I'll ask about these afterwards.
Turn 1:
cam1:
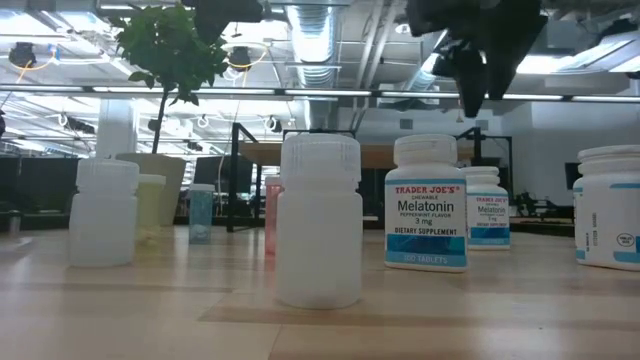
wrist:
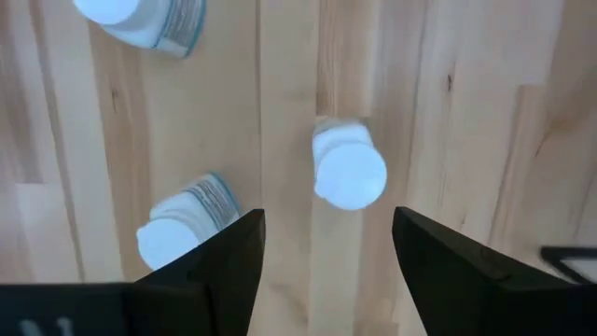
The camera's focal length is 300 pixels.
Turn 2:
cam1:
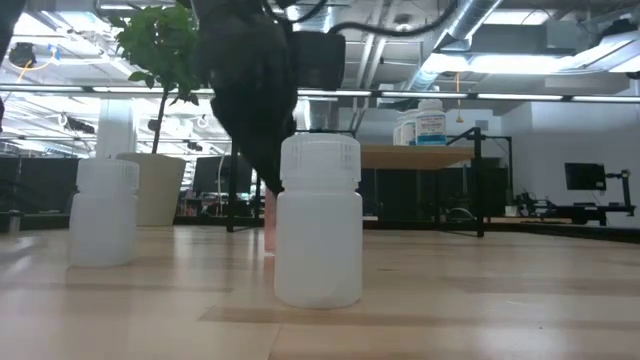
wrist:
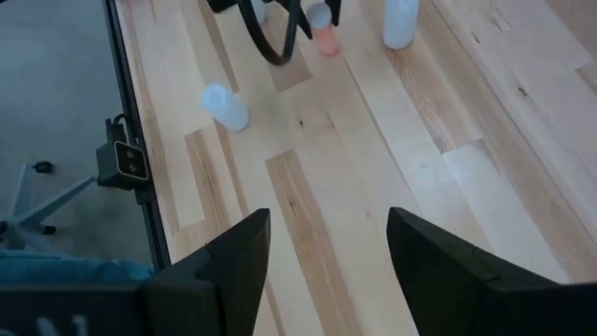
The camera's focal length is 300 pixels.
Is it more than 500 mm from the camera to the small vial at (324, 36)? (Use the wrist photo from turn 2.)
No.
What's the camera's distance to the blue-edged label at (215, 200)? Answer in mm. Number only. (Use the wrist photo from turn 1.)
224
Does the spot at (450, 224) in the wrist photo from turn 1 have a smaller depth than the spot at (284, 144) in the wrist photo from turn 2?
Yes.
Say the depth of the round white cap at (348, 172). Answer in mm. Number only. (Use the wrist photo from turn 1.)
166
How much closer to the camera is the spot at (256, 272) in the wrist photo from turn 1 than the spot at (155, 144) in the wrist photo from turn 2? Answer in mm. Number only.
298
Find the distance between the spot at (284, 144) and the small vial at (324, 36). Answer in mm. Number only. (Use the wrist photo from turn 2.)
126
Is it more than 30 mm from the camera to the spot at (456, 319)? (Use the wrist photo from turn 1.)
Yes.
